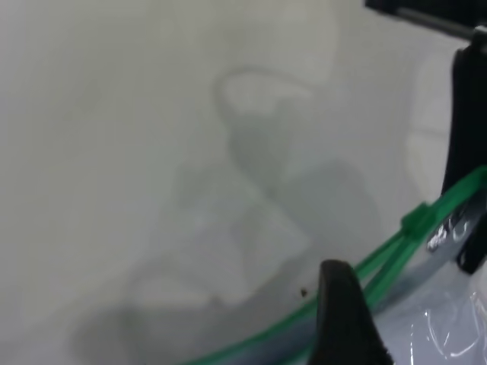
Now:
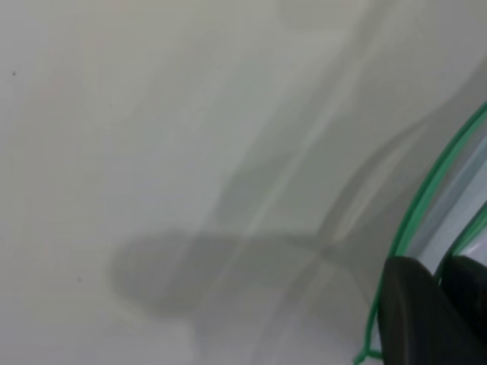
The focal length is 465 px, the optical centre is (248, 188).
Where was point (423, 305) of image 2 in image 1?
on the gripper
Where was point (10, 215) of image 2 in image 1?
out of view
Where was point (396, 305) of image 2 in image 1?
on the gripper
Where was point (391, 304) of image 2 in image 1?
on the gripper
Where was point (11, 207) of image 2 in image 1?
out of view
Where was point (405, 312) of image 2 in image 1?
on the gripper
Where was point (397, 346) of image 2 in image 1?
on the gripper
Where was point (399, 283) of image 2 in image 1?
on the gripper
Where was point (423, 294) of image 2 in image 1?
on the gripper
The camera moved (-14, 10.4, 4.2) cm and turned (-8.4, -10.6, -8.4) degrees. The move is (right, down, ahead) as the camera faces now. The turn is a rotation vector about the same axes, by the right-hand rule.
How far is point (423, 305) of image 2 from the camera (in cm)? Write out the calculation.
Same point in image 1: it moves with the camera, so can't triangulate
Depth ≈ 9.7 cm
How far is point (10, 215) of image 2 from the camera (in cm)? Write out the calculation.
Same point in image 1: out of view, so can't triangulate
Depth ≈ 20.2 cm
